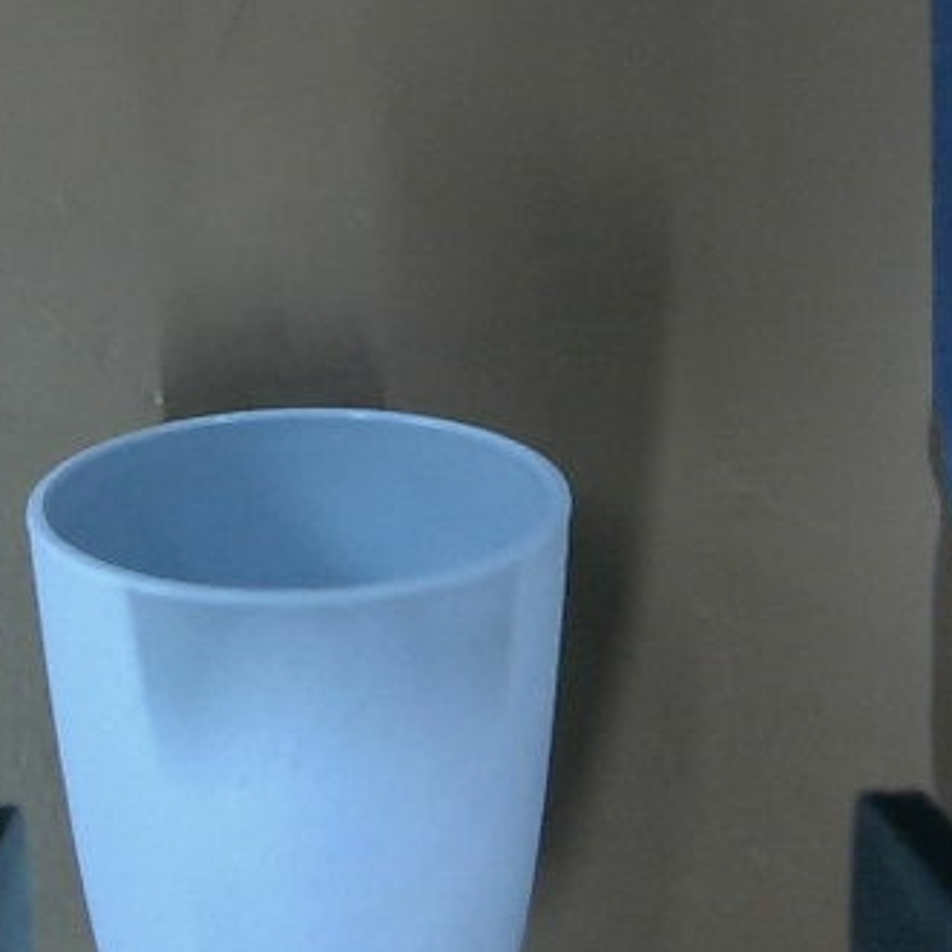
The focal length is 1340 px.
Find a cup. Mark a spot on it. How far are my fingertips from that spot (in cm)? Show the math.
Where the fingertips would meet: at (430, 827), depth: about 16.0 cm
Cup: at (303, 602), depth: about 16.5 cm
Forward = object depth - fingertip depth = 16.5 - 16.0 = 0.5 cm
Right of the fingertips: about -1.5 cm
Down from the fingertips: about -2.6 cm
Straight-line distance = sqrt(forward^2 + right^2 + down^2) = sqrt(0.5^2 + (-1.5)^2 + (-2.6)^2) = 3.0 cm
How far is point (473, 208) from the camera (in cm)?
23.2
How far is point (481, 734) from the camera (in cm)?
18.0
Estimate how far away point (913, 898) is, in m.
0.130
